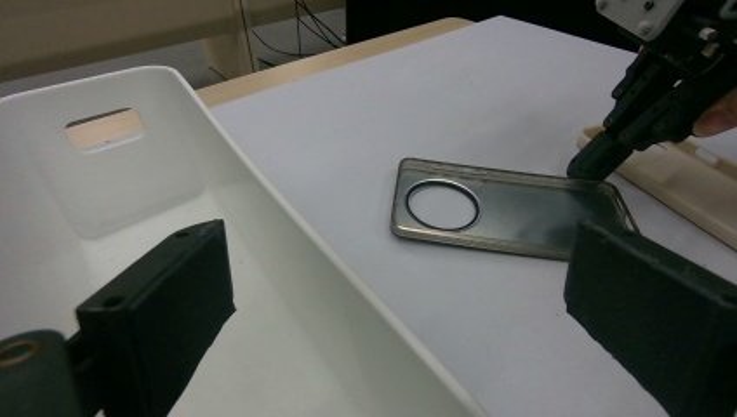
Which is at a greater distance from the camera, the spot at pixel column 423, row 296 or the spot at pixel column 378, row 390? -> the spot at pixel column 423, row 296
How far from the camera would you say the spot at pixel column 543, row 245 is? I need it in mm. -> approximately 257 millimeters
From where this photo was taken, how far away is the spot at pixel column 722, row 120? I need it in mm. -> approximately 216 millimeters
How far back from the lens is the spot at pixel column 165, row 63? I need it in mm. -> approximately 2127 millimeters
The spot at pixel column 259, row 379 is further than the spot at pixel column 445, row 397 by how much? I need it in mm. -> approximately 89 millimeters
